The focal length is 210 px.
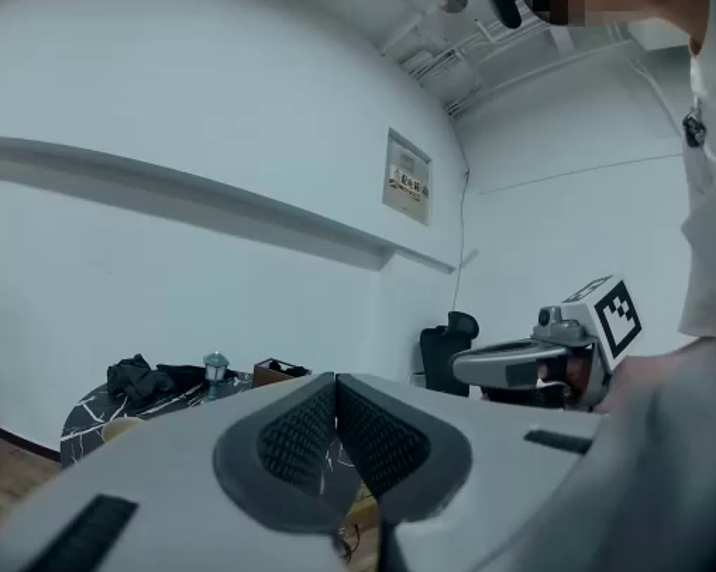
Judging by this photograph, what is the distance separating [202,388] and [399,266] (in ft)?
3.846

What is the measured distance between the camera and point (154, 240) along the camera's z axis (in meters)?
0.608

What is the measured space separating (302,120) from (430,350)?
58.00 inches

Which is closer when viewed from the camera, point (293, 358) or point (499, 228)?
point (293, 358)

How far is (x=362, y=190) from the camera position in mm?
1045

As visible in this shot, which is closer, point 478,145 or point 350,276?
point 350,276

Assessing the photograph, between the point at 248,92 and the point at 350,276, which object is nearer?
the point at 248,92

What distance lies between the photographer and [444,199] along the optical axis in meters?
1.530

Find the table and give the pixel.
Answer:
[103,414]

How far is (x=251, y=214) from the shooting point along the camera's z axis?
0.851 meters

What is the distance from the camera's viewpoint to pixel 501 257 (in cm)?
142.4

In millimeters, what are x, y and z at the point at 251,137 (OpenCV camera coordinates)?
(-425, -614, 685)

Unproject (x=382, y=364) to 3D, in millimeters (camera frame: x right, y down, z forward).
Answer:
(156, 480, 1279)

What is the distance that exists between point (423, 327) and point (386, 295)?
1.366 feet

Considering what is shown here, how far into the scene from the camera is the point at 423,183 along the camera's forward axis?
1428 millimetres

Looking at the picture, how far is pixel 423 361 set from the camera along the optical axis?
4.176ft

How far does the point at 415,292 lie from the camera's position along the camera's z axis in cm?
140.4

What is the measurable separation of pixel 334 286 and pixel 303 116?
0.893 metres
